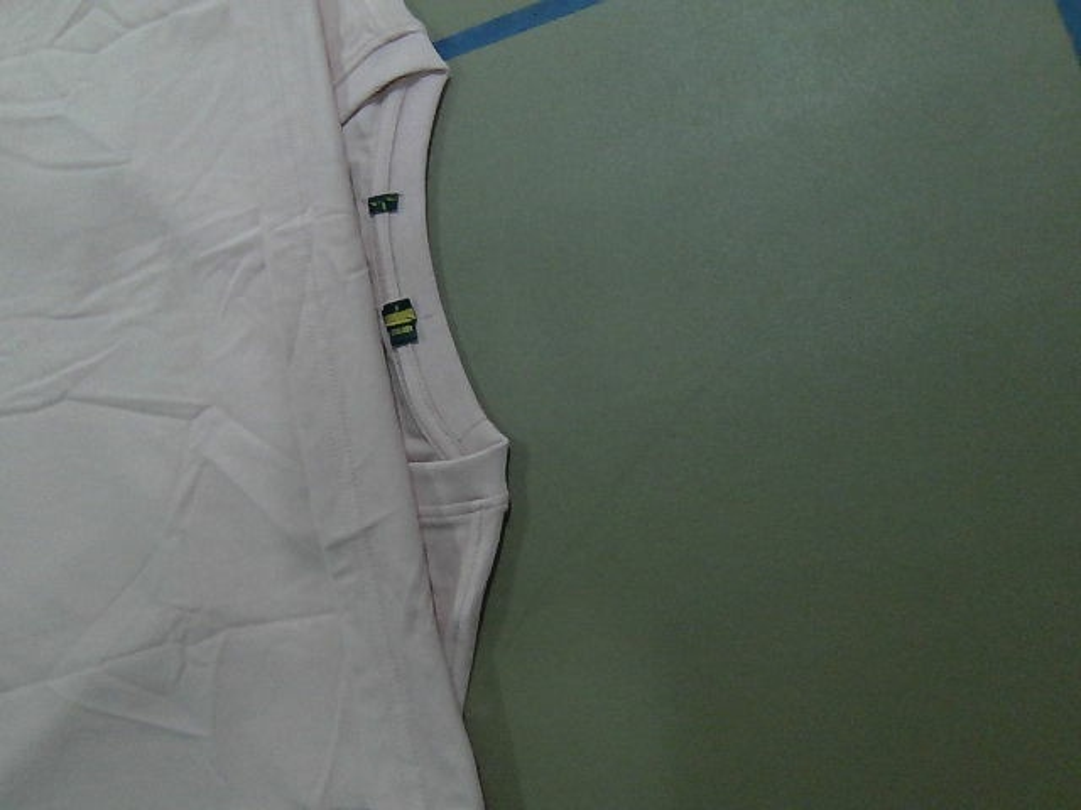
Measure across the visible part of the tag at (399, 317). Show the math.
Real size ≈ 1.7 cm
Edges: (395, 302), (407, 343)
Size in pixels = √((407 − 395)² + (343 − 302)²) = 43 px
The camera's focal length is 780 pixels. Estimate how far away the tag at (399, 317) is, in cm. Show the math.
Distance from the camera = focal length × real size ÷ size in pixels = 780 × 1.7 ÷ 43 = 30.8 cm
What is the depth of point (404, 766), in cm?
27.7
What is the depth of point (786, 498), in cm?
26.1
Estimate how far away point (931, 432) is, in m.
0.253
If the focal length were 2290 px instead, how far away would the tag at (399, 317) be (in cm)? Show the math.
Distance from the camera = focal length × real size ÷ size in pixels = 2290 × 1.7 ÷ 43 = 90.5 cm
